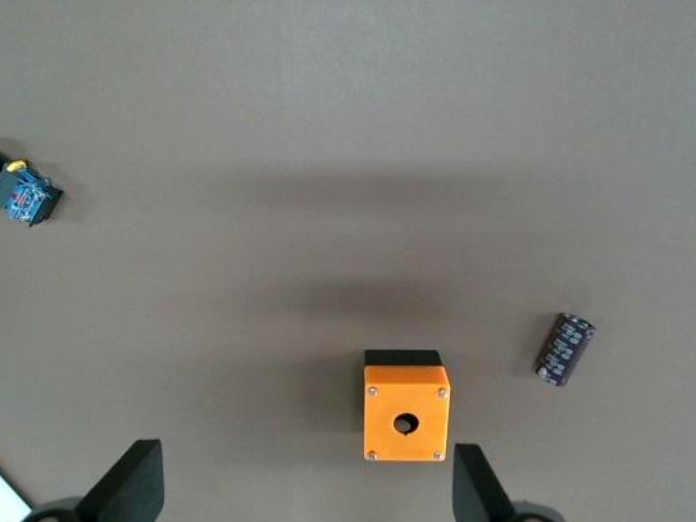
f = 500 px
Which one is deeper in the image, the point at 676,169 or the point at 444,470? Return JSON.
=> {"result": "point at 444,470"}
What's the z-distance of the point at 67,143 from the camera, in cm? Return JSON.
=> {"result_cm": 41.8}
How far away does the point at 218,232 sit from the point where this was shot, in cm? Return JSON.
=> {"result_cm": 43.8}
What's the length of the vector from the point at 676,169 to the point at 668,64, in cm? Return JSON.
=> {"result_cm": 8.4}
Tell me whether the point at 124,430 is closer to the camera than the point at 155,175. Return JSON.
=> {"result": false}
Could you tell me how far apart the point at 67,143 and the point at 444,470 really are, in cm? Return JSON.
=> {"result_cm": 47.3}
What is the depth value of the point at 668,64, in cm? Return JSON.
=> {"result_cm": 38.7}
